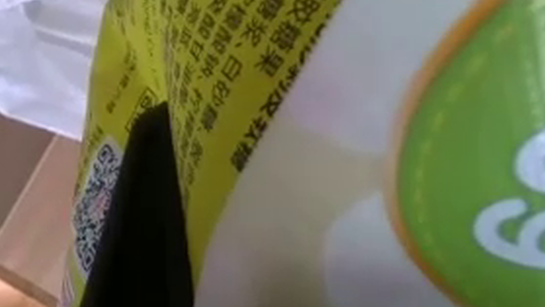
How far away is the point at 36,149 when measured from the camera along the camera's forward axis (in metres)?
0.753

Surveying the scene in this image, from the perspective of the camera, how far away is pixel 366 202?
0.211 feet

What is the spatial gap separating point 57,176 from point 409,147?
0.756 metres

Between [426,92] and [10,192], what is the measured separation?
2.480ft

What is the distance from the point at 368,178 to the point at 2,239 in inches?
29.92

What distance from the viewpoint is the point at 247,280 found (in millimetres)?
71

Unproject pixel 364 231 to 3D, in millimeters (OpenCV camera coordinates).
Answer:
(9, 8, 66)

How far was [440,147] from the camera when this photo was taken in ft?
0.203

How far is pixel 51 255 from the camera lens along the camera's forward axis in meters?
0.740

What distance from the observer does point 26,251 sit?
739 mm

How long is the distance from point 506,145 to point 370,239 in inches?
0.58

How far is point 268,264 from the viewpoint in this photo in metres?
0.069

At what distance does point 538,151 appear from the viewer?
0.202ft

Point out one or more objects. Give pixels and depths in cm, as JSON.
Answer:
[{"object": "packet", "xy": [397, 110], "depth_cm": 6.1}]

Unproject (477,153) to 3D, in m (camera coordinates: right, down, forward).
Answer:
(0.018, 0.000, 0.062)
